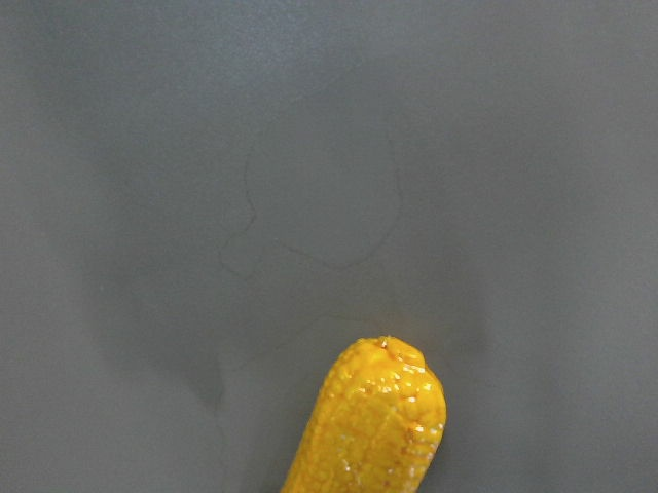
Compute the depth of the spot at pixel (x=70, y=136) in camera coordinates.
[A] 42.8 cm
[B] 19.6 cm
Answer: B
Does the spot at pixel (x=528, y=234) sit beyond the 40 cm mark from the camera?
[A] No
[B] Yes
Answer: A
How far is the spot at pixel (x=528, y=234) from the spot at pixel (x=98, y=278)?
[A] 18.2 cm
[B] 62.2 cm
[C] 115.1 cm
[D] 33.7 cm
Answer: A
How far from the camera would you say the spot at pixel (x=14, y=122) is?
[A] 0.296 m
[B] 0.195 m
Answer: B
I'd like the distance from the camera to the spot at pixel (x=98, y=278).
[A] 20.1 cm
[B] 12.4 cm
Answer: A
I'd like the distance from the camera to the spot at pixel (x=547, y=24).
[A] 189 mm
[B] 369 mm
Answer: A
